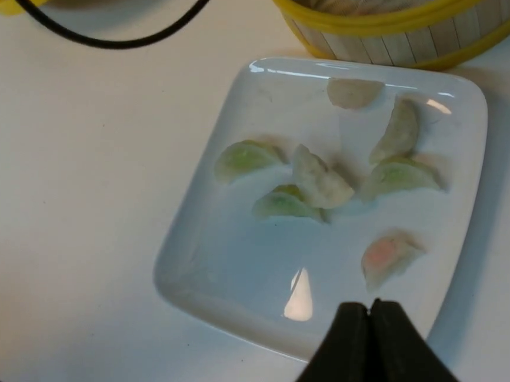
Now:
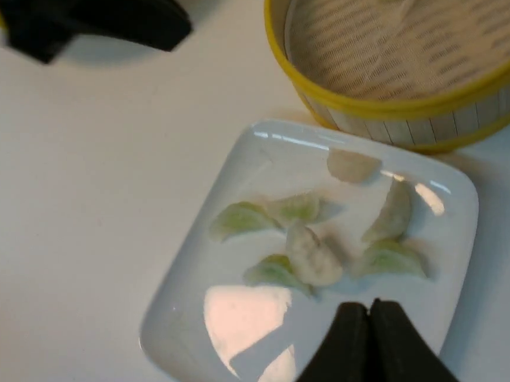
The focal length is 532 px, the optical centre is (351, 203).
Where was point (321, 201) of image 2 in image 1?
[325, 129]
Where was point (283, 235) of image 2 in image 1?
[290, 168]
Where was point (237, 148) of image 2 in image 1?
[236, 87]
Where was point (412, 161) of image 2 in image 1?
[415, 79]
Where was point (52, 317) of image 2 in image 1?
[65, 277]
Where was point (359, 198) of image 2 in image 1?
[363, 121]
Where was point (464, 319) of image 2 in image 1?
[480, 227]
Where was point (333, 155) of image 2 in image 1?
[333, 84]
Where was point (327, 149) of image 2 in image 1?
[326, 78]
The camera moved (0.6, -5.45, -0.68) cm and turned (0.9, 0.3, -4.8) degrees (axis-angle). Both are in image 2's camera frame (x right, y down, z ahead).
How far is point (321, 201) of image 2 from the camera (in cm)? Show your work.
Same point in image 1: (325, 129)
Lens distortion: small
With the camera's turn undone = (325, 129) rotated by (-0.9, -0.3, 4.8) degrees = (328, 135)
Parallax in y = 135 - 201 = -66 px
Pixels from centre = 135 - 203 = -68 px
Depth = (focal length × move down - pixels from centre × move ahead) / parallax = (532 × (-5.45) - (-68) × (-0.68)) / (-66) = (-2899.4 - 46.24) / (-66) = -2945.64 / (-66) = 44.6 cm
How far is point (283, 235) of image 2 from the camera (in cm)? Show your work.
Same point in image 1: (290, 168)
Lens distortion: small
With the camera's turn undone = (290, 168) rotated by (-0.9, -0.3, 4.8) degrees = (290, 171)
Parallax in y = 171 - 235 = -64 px
Pixels from centre = 171 - 203 = -32 px
Depth = (focal length × move down - pixels from centre × move ahead) / parallax = (532 × (-5.45) - (-32) × (-0.68)) / (-64) = (-2899.4 - 21.76) / (-64) = -2921.16 / (-64) = 45.6 cm
